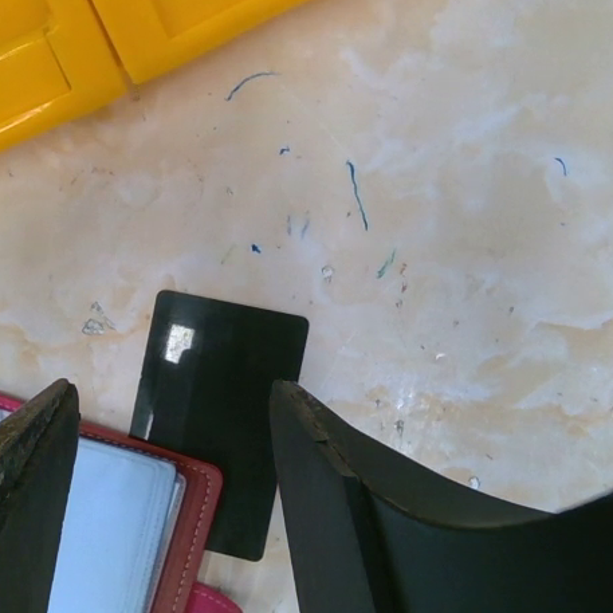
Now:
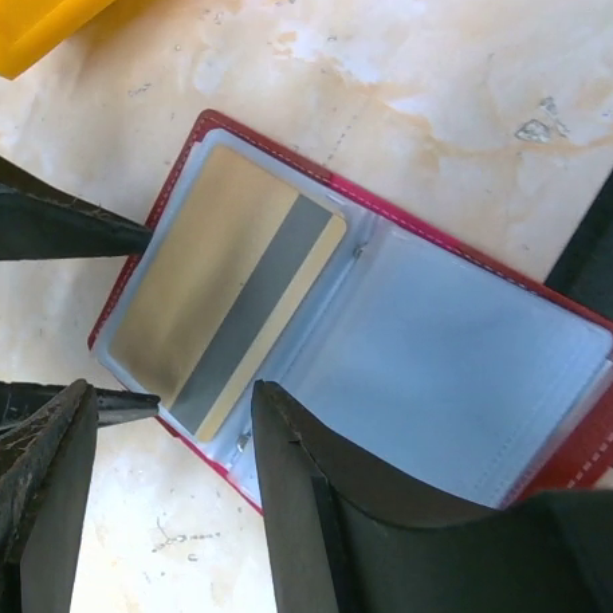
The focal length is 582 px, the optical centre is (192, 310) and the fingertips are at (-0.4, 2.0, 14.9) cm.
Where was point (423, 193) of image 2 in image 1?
[32, 384]
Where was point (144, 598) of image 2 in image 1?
out of view
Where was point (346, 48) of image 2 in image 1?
out of view
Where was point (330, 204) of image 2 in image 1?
out of view
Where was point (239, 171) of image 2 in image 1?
out of view
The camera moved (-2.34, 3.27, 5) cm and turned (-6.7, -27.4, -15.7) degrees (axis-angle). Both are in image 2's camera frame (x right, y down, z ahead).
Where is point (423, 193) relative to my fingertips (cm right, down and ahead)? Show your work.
Same point in image 1: (32, 384)
Lens distortion: small
Corrected for the turn = (32, 384) rotated by (6.7, 27.4, 15.7) degrees = (309, 308)
Parallax in y = 308 - 193 = 115 px
Pixels from centre = 308 - 310 = -2 px
Depth = (focal length * move down - pixels from centre * move ahead) / parallax = (582 * 3.27 - (-2) * 5) / 115 = (1903.14 - (-10)) / 115 = 1913.14 / 115 = 16.6 cm
Right of the camera = (x - centre x) * depth / focal length = (423 - 192) * 16.6 / 582 = 6.6 cm
Down from the camera = (y - centre y) * depth / focal length = (193 - 310) * 16.6 / 582 = -3.3 cm
From the fingertips = (right, down, depth) - fingertips = (6.6, -3.3, 16.6) - (-0.4, 2.0, 14.9) = (7.0, -5.3, 1.7) cm
Would closing now pinch that exact spot? no
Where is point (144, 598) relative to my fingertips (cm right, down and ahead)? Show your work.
Same point in image 1: out of view, so can't triangulate
Depth by eye ≈ 22.0 cm
Right of the camera = (x - centre x) * depth / focal length = (144 - 192) * 22.0 / 582 = -1.8 cm
Down from the camera = (y - centre y) * depth / focal length = (598 - 310) * 22.0 / 582 = 10.9 cm
From the fingertips = (right, down, depth) - fingertips = (-1.8, 10.9, 22.0) - (-0.4, 2.0, 14.9) = (-1.4, 8.9, 7.1) cm
Would closing now pinch that exact spot? no
